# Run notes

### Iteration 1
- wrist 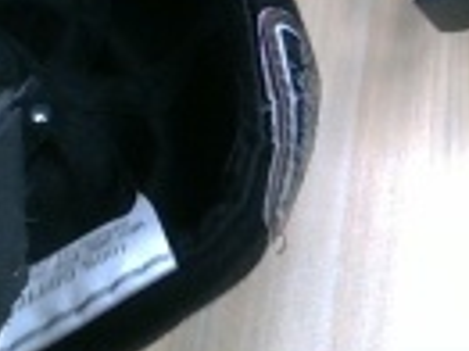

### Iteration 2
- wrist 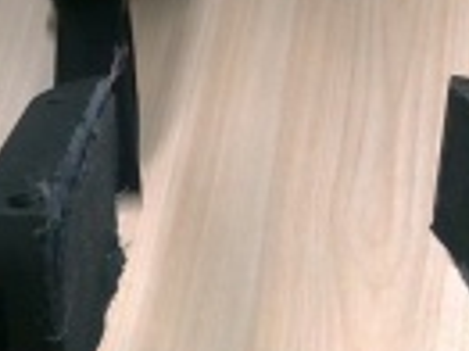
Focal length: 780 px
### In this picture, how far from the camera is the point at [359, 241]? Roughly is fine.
about 25 cm

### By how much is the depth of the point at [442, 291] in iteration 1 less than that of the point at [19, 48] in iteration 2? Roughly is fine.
7 cm

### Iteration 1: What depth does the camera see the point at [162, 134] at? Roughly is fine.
about 22 cm

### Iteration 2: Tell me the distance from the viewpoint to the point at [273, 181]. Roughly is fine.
about 26 cm

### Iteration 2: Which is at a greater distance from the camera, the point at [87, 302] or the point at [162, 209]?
the point at [162, 209]

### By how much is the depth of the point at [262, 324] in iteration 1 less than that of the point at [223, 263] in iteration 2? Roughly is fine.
4 cm

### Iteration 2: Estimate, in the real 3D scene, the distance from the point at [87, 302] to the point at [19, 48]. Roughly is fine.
about 21 cm

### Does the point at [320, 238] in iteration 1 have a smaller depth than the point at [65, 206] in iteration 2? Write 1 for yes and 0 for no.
0

